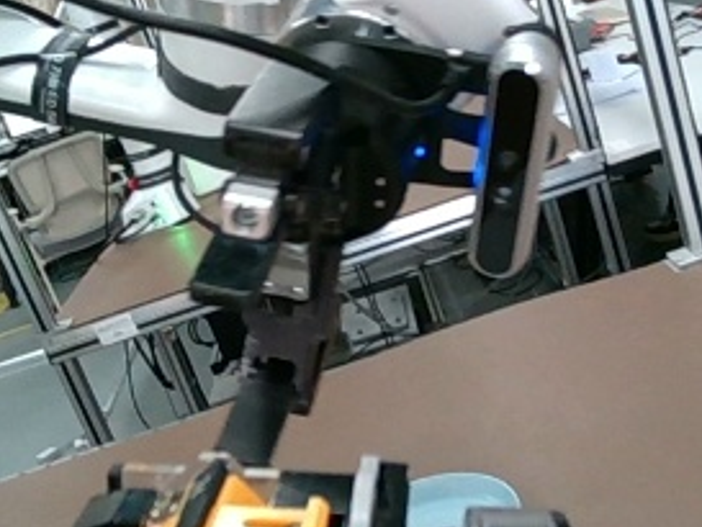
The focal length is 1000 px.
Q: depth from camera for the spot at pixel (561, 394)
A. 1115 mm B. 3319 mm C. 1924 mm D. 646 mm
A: A
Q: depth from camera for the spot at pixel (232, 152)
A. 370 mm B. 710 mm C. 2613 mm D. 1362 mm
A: A
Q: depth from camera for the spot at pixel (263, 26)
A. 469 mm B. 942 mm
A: A
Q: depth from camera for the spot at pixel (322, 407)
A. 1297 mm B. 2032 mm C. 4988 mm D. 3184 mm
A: A
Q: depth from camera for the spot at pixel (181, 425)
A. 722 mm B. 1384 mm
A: B
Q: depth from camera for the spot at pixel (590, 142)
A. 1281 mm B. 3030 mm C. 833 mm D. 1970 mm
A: D
